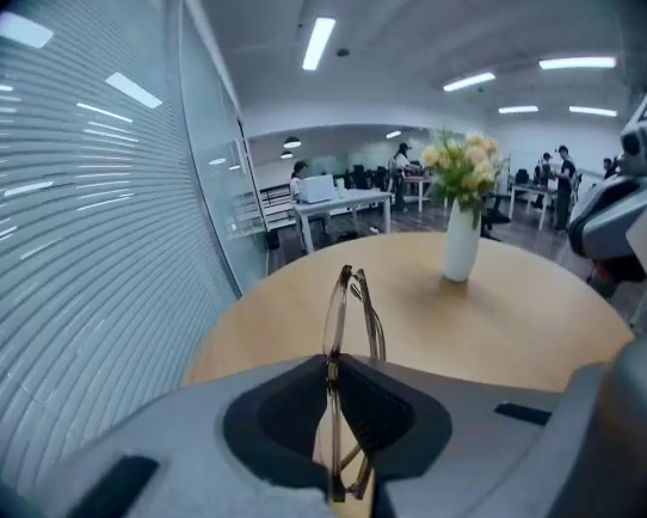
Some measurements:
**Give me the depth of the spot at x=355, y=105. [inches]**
136.6

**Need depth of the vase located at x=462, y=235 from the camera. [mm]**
325

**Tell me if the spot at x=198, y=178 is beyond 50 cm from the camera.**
Yes

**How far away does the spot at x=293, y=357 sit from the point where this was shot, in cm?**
27.6

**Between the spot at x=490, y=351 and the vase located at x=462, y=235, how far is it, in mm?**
235

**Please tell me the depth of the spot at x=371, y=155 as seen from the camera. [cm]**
447.0

